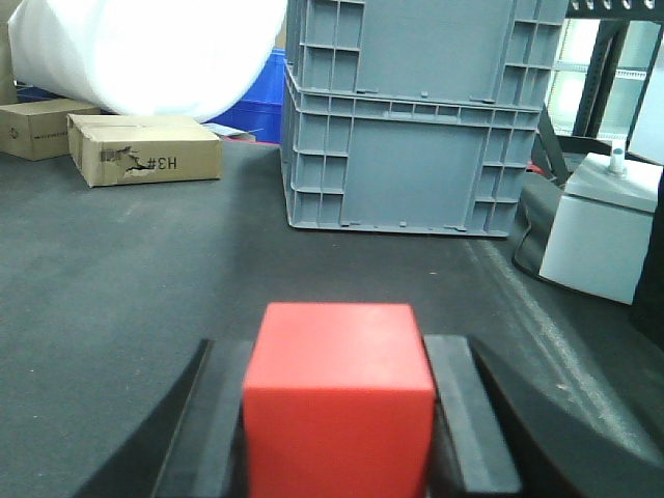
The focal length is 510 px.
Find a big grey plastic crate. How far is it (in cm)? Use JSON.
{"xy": [415, 115], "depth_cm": 79.8}
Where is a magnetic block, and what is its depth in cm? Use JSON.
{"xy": [339, 416], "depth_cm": 8.8}
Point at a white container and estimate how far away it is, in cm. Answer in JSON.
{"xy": [602, 229], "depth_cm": 69.0}
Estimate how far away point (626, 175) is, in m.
0.760
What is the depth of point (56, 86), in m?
1.179
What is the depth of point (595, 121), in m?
2.075
